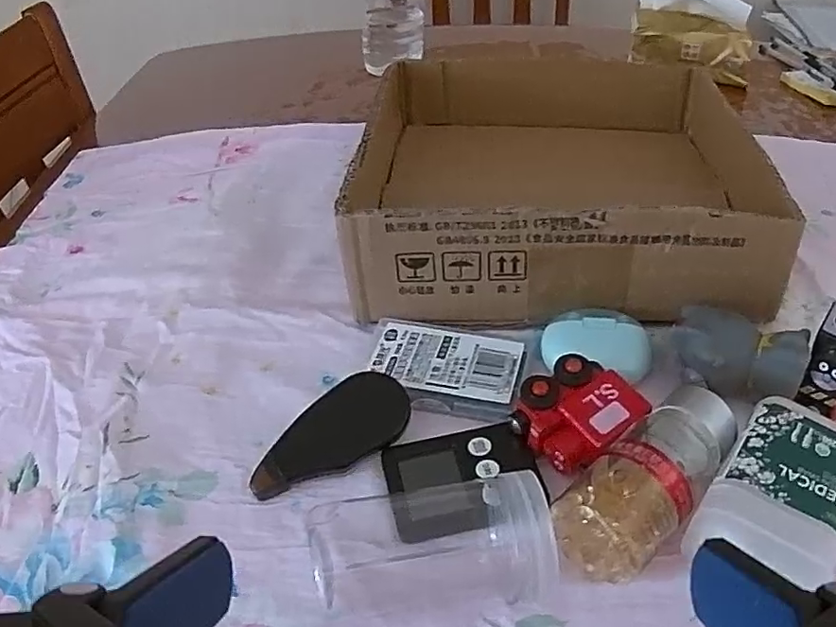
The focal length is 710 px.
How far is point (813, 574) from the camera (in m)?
0.248
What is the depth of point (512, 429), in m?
0.326
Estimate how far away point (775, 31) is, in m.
1.321
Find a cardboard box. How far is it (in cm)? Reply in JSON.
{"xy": [631, 221], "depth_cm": 34.1}
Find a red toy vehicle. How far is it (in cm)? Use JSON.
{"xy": [578, 409], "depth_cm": 31.4}
